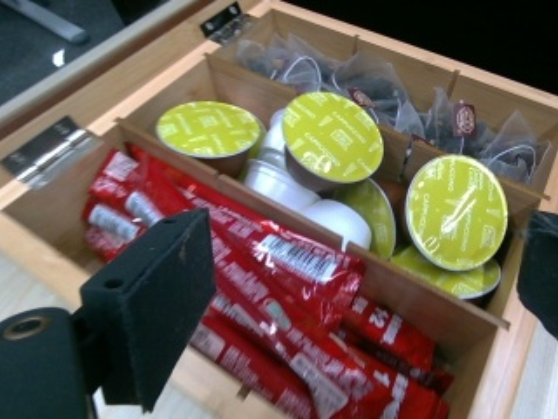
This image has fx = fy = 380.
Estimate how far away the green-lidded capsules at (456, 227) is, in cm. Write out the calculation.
True span ≈ 5.4 cm
Endpoints: (456, 154), (456, 271)
Span in pixels = 271 - 154 = 117 px
Distance = focal length · true span / span in pixels = 380 · 5.4 / 117 = 17.5 cm
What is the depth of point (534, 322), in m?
0.145
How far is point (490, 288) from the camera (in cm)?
17.3
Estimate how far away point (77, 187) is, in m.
0.196
